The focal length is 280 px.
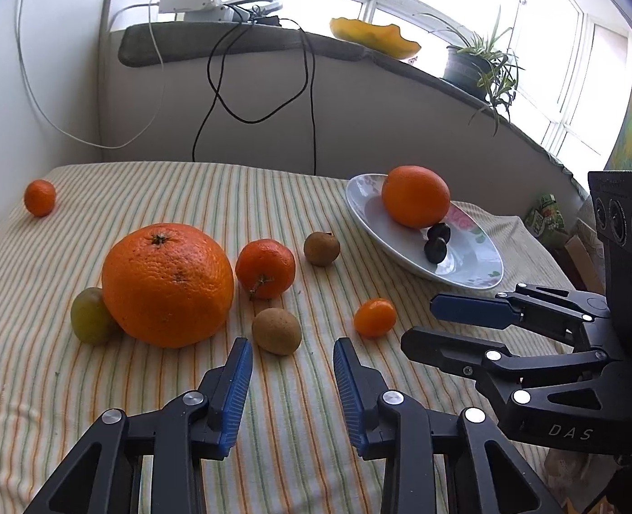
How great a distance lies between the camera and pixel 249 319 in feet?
0.53

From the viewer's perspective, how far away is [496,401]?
79mm

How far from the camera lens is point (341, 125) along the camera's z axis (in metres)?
0.48

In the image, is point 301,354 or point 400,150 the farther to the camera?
point 400,150

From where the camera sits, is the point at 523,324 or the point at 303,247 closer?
the point at 523,324

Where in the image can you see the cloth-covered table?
(50, 426)

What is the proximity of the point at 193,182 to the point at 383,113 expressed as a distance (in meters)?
0.39

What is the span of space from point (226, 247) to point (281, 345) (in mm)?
96

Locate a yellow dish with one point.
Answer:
[371,36]

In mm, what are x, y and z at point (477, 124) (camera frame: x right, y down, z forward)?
(374, -305, 507)

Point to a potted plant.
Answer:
(480, 68)

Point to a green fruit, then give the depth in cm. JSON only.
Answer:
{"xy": [91, 316], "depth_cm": 10.7}

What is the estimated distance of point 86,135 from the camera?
0.32 meters

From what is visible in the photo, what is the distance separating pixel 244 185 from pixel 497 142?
0.63 meters

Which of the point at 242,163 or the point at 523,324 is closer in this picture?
the point at 523,324

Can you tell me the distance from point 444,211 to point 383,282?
0.368 feet

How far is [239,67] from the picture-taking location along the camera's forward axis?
36.4 centimetres

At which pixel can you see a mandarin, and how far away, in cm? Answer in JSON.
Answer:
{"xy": [266, 268], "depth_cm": 15.9}

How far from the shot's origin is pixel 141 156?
1.364ft

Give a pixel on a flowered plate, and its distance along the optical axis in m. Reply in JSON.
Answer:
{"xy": [471, 265], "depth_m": 0.250}

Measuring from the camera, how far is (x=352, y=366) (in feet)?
0.32

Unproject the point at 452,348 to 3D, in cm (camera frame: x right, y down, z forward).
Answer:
(6.4, 4.1, 11.3)

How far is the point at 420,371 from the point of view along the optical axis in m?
0.16
